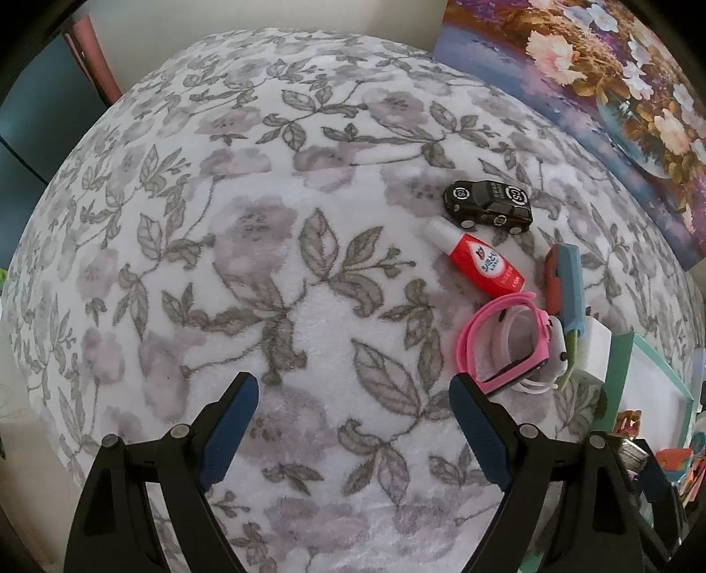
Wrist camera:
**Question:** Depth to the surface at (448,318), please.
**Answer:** Depth: 16 centimeters.

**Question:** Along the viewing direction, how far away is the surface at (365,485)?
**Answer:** It's 14 centimeters away.

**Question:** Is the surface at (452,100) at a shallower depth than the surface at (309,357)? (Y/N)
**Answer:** N

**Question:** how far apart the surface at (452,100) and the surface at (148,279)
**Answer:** Approximately 34 centimeters.

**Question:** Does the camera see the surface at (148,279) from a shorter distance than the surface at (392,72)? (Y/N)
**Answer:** Y

